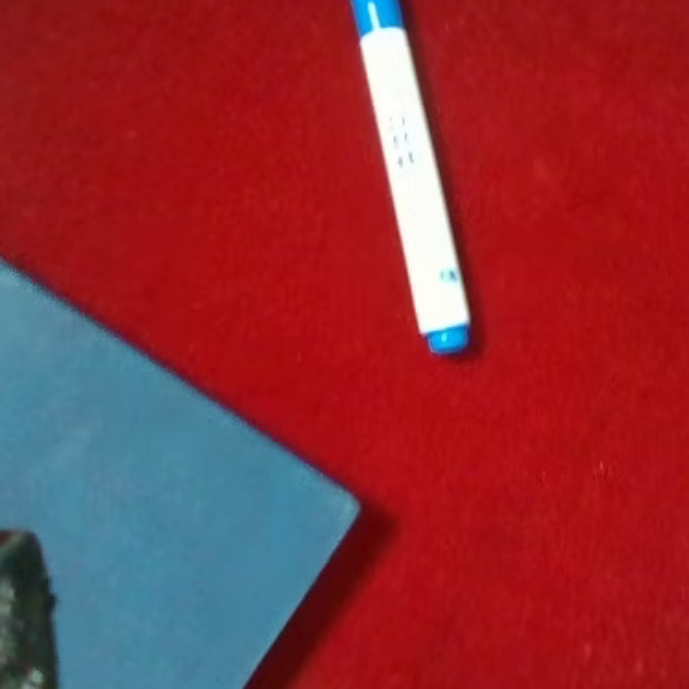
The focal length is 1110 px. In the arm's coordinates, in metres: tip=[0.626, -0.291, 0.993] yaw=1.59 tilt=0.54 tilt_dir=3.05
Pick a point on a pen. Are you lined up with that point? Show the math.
Pen: pixel (410, 163)
Going straight down, the gripper lands at: (403, 524)
Gap right in the image: about 0.001 m
Gap up in the image: about 0.116 m
Image right, in the arm's axes = (cos(yaw), sin(yaw)) = (cos(1.59), sin(1.59)) = (-0.019, 1.000)
Image up, in the arm's axes = (-sin(yaw), cos(yaw)) = (-1.000, -0.019)
Move = gap right * image right + gap up * image up = 0.001 * (-0.019, 1.000) + 0.116 * (-1.000, -0.019) = (-0.116, -0.001) m
Target = tip + move = (0.626, -0.291) + (-0.116, -0.001) = (0.510, -0.292) m
Distance to move = sqrt((-0.116)^2 + (-0.001)^2) = 0.116 m
Lined up (within 0.02 m)? 0.116 >= 0.02, so no
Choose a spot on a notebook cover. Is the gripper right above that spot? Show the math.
Notebook cover: pixel (8, 414)
Going straight down, the gripper lands at: (403, 524)
Gap right in the image: about -0.120 m
Gap up in the image: about 0.035 m
Image right, in the arm's axes = (cos(yaw), sin(yaw)) = (cos(1.59), sin(1.59)) = (-0.019, 1.000)
Image up, in the arm's axes = (-sin(yaw), cos(yaw)) = (-1.000, -0.019)
Move = gap right * image right + gap up * image up = -0.120 * (-0.019, 1.000) + 0.035 * (-1.000, -0.019) = (-0.033, -0.121) m
Target = tip + move = (0.626, -0.291) + (-0.033, -0.121) = (0.593, -0.412) m
Distance to move = sqrt((-0.033)^2 + (-0.121)^2) = 0.125 m
Lined up (within 0.02 m)? 0.125 >= 0.02, so no
